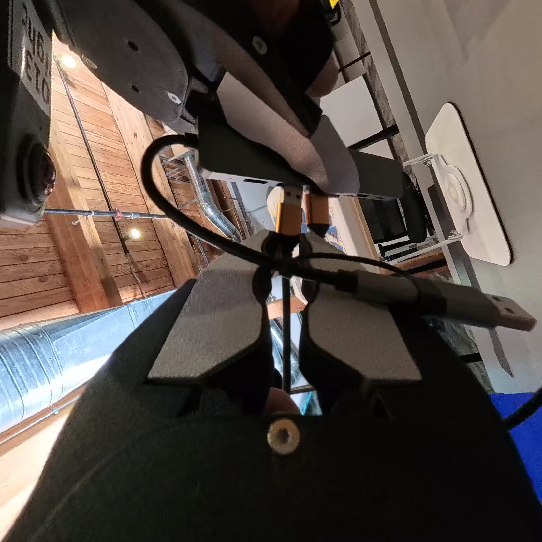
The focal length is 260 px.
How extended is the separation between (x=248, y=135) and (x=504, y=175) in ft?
0.971

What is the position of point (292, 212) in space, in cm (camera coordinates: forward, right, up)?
(13.6, 1.2, 3.2)

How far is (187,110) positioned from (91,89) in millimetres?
4616

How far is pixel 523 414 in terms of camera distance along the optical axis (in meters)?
0.114

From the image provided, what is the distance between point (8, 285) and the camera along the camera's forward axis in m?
2.180

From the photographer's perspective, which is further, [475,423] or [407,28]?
[407,28]

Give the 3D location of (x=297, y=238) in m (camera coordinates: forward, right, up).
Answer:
(0.137, 0.015, 0.018)

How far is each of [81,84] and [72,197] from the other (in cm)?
199.9

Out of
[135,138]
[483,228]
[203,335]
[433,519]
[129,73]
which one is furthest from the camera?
[135,138]

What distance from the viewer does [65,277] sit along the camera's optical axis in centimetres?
254.7

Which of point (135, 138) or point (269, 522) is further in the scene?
point (135, 138)

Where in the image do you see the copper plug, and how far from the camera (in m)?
[288, 212], 0.136 m

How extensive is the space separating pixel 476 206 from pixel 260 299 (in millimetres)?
387

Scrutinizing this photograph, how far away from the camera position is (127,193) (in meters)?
3.463

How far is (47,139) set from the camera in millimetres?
109

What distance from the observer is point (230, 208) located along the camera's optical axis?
495.8 centimetres

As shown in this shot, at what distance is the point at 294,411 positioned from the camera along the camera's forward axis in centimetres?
10.4

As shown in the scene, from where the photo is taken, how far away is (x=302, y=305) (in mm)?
2880

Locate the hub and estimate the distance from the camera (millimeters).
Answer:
[244, 158], 124 millimeters
